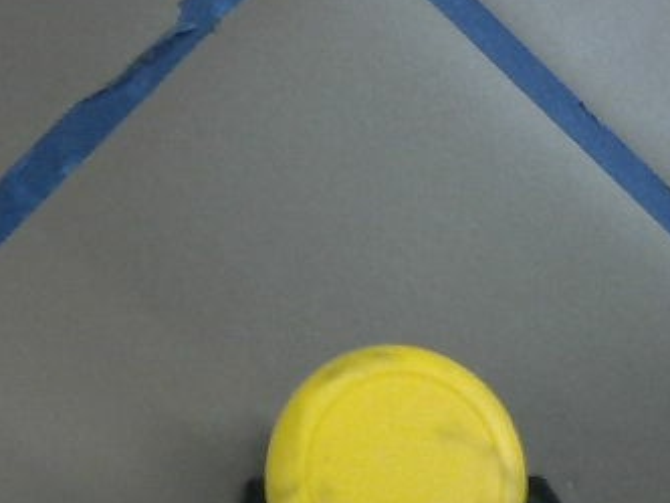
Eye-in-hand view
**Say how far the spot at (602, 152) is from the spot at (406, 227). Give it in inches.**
2.3 in.

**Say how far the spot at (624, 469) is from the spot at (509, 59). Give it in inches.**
4.2 in.

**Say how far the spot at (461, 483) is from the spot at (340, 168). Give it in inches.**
3.7 in.

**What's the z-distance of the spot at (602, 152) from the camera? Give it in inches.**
9.5 in.

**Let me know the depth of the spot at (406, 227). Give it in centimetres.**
22.6 cm.

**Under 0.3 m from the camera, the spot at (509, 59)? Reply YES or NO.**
YES.

